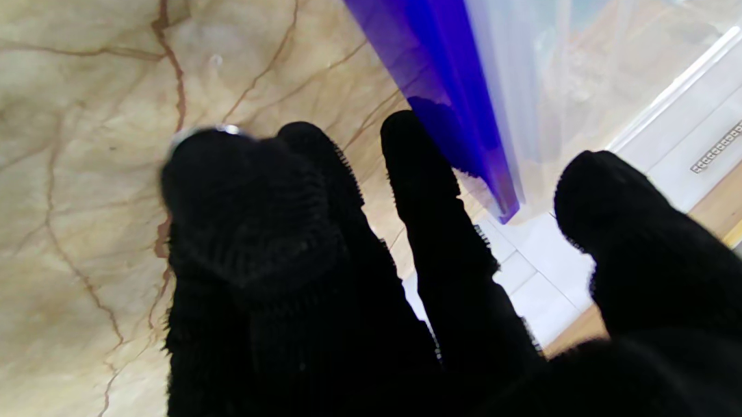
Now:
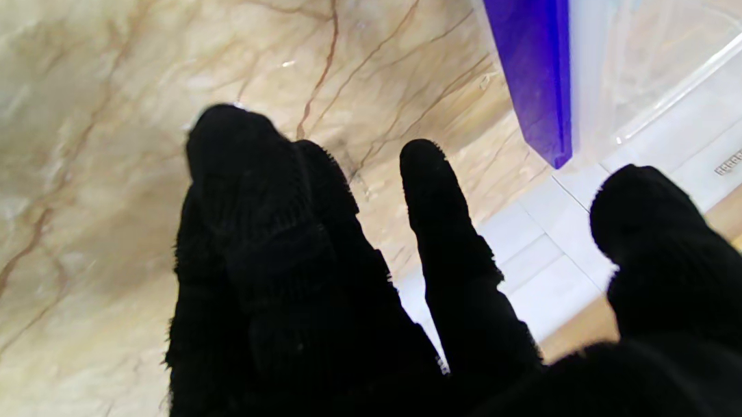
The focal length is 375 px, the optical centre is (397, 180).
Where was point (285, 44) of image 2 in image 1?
[101, 97]
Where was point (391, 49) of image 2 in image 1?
[273, 84]
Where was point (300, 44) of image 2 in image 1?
[125, 93]
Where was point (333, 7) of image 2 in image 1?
[163, 42]
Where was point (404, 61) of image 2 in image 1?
[297, 96]
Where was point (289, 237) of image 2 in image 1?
on the gripper
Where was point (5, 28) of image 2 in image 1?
out of view
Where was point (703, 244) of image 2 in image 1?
on the gripper
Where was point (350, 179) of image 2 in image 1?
hidden
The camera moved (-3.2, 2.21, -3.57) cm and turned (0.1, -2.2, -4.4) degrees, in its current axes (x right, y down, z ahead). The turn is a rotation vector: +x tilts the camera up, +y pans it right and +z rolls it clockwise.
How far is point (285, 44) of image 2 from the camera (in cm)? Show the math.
Same point in image 1: (101, 97)
Lens distortion: small
Corrected for the turn = (101, 97) rotated by (-0.1, 2.2, 4.4) degrees = (131, 79)
Disparity in x = 131 - 285 = -154 px
Pixels from centre = 131 - 397 = -266 px
Depth = (focal length × move right - pixels from centre × move ahead) / disparity = (375 × (-3.2) - (-266) × (-3.57)) / (-154) = (-1200 - 949.62) / (-154) = -2149.62 / (-154) = 14.0 cm
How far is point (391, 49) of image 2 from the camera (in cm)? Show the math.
Same point in image 1: (273, 84)
Lens distortion: small
Corrected for the turn = (273, 84) rotated by (-0.1, 2.2, 4.4) degrees = (296, 77)
Disparity in x = 296 - 391 = -95 px
Pixels from centre = 296 - 397 = -101 px
Depth = (focal length × move right - pixels from centre × move ahead) / disparity = (375 × (-3.2) - (-101) × (-3.57)) / (-95) = (-1200 - 360.57) / (-95) = -1560.57 / (-95) = 16.4 cm
